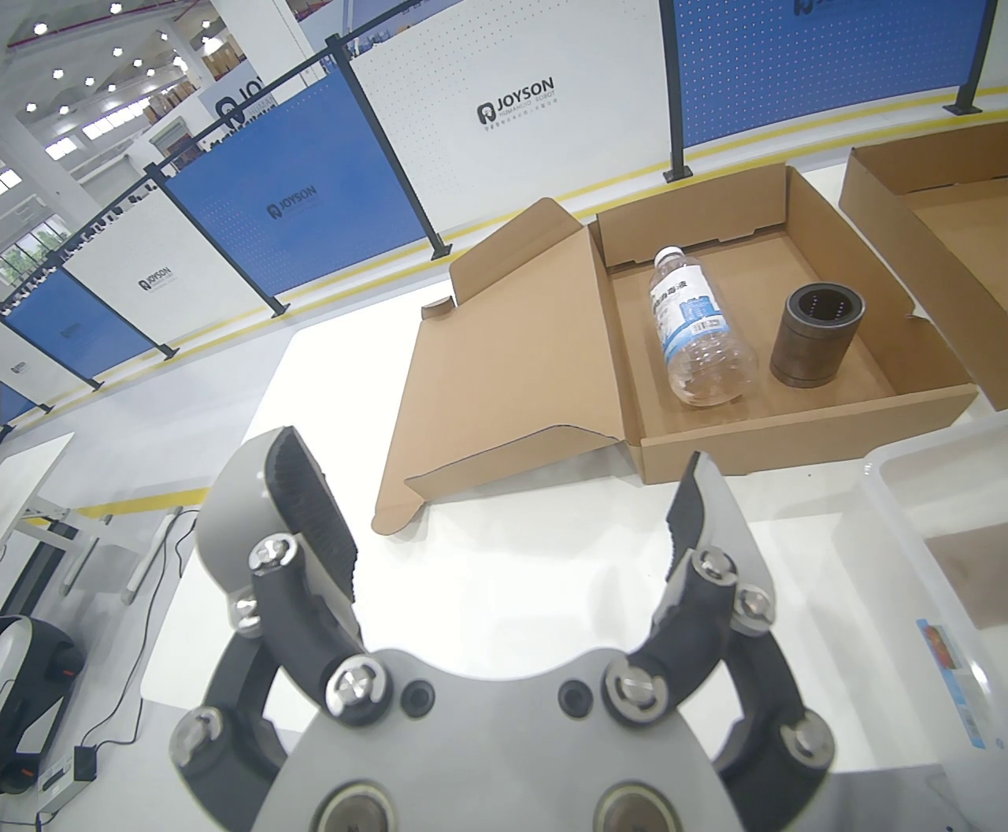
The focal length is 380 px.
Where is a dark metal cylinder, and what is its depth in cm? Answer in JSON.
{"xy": [809, 347], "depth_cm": 27.5}
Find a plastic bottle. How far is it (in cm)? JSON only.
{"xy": [709, 362], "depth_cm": 29.2}
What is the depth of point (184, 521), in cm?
195.1
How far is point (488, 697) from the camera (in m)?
0.059
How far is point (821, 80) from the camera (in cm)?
160.5
